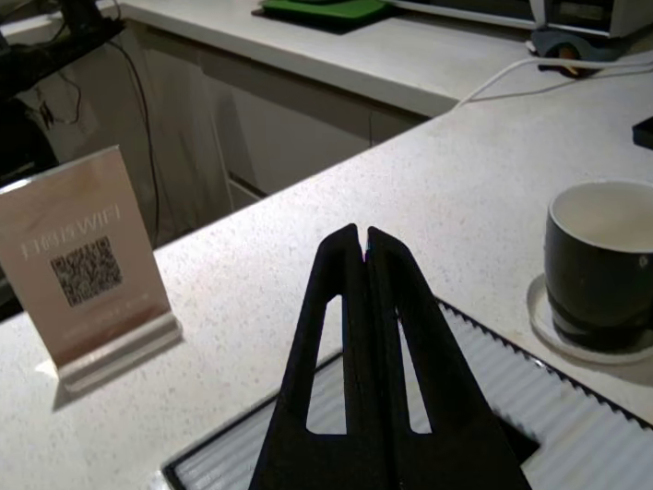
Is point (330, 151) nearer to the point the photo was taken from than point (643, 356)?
no
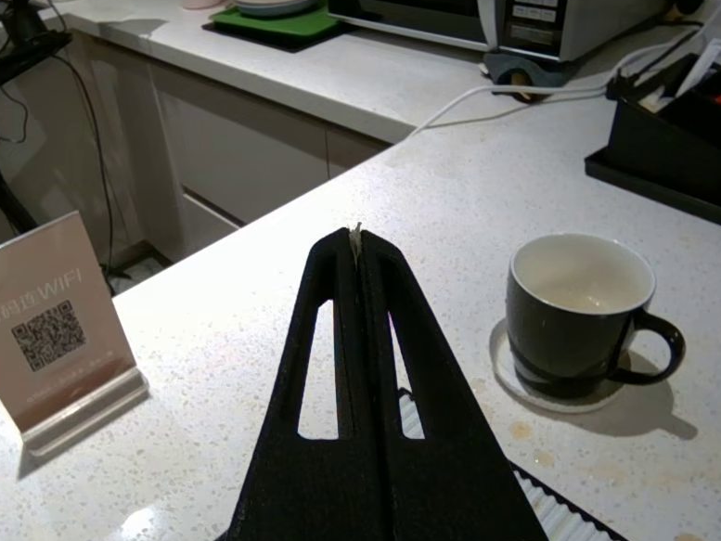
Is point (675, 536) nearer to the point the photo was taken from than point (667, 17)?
yes
